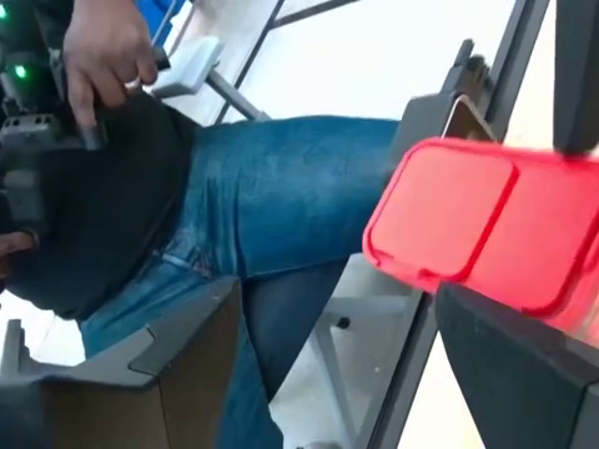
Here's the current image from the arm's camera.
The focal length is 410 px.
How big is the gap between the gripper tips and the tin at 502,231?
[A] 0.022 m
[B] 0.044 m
[B]

